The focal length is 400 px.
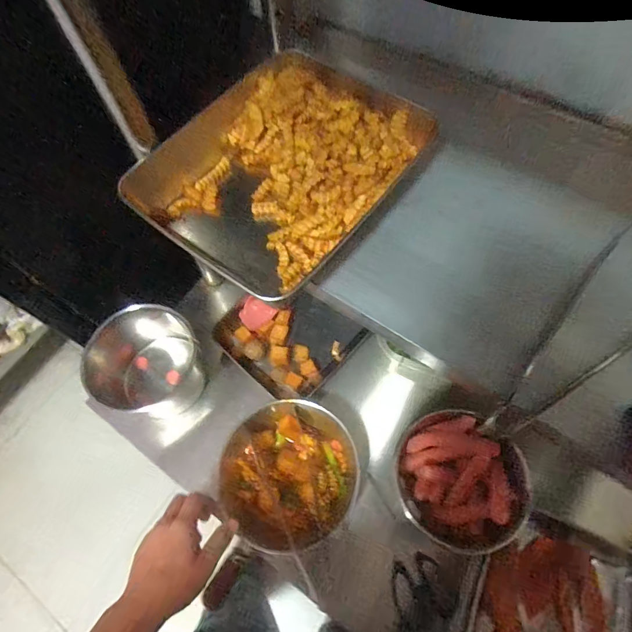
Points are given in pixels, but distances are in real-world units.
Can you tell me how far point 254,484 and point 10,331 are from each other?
45.75 inches

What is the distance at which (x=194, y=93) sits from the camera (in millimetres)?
453

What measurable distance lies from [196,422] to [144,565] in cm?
27.1

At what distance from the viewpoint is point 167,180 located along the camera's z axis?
479 millimetres

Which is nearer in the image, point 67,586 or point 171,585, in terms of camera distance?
point 171,585

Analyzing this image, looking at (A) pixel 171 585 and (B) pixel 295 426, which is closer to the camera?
(A) pixel 171 585

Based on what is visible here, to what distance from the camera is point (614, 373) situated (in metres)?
0.439

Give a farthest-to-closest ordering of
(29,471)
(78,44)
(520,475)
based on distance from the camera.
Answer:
1. (29,471)
2. (520,475)
3. (78,44)

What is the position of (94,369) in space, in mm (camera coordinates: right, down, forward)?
(-328, 79, 588)

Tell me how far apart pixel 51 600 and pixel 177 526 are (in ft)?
4.667

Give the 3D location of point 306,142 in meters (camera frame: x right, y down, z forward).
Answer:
(-0.010, -0.201, 0.461)

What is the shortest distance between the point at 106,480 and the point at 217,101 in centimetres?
156.9

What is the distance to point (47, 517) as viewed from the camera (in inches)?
56.18

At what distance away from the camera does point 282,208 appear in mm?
452

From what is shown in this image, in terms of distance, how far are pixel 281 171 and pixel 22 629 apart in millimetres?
1735

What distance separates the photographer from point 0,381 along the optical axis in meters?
1.313

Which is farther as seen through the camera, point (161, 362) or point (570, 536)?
point (161, 362)

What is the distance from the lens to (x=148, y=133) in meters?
0.431

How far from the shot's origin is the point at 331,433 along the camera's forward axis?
0.572m

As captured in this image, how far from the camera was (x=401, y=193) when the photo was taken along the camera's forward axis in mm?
465

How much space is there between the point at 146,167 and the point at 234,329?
0.921 ft

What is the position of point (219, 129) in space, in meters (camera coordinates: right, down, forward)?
(-0.122, -0.235, 0.501)

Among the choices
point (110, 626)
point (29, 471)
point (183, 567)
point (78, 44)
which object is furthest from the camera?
point (29, 471)
